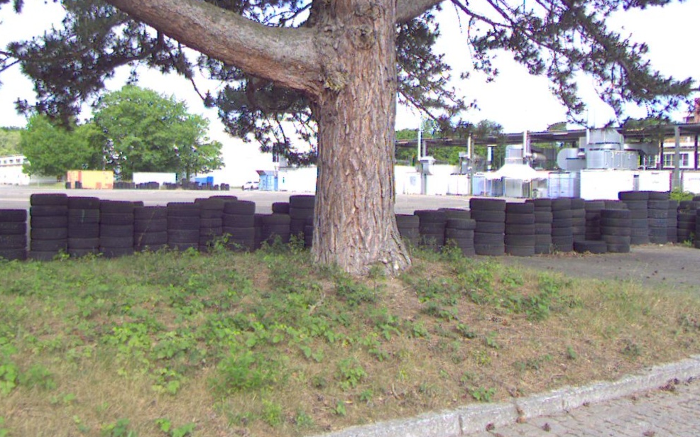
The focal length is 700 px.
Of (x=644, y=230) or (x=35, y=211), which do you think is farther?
(x=644, y=230)

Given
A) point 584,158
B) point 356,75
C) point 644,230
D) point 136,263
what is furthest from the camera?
point 584,158

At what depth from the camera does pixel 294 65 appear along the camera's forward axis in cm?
767

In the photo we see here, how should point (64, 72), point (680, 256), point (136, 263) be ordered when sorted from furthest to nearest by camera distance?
point (680, 256), point (64, 72), point (136, 263)

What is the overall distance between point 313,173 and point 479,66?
8.32 metres

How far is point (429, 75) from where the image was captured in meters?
11.1

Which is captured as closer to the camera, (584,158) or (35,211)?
(35,211)

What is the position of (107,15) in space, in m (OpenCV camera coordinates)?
(-3.28, -2.64, 9.00)

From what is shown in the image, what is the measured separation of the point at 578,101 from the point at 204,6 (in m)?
6.42

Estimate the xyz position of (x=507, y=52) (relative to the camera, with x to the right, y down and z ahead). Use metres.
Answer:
(3.46, -3.57, 16.10)

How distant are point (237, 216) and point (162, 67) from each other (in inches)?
128

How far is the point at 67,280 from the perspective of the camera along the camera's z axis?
757 centimetres

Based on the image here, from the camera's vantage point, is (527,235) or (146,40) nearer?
(146,40)

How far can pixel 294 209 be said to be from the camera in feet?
46.4

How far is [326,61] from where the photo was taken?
756 cm

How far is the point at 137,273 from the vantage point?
27.2ft

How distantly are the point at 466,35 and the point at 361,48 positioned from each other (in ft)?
26.3

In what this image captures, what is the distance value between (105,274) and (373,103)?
360 centimetres

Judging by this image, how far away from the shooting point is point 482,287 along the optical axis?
7271 mm

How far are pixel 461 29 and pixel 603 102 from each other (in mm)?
3783

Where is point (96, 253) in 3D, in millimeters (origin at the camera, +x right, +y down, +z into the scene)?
(-3733, 510, 9921)

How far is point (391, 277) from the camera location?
750 cm

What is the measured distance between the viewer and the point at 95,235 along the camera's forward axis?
12.0 meters
